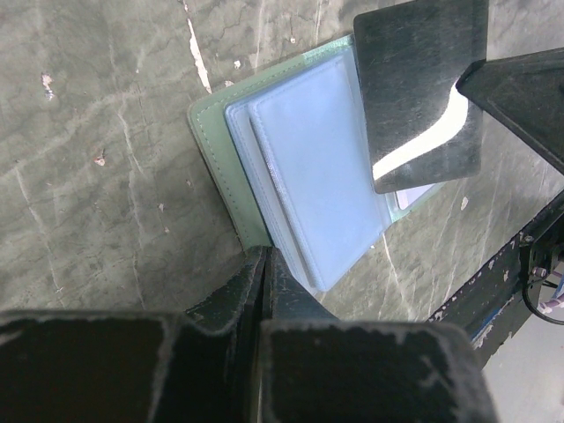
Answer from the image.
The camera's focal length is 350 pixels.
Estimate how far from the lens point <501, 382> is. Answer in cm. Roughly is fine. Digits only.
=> 38
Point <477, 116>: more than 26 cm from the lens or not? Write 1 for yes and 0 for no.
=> 0
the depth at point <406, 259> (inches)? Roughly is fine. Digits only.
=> 9
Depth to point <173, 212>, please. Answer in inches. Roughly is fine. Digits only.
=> 5
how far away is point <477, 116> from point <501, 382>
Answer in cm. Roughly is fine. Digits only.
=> 36
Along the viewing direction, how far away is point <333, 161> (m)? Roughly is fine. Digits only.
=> 0.15
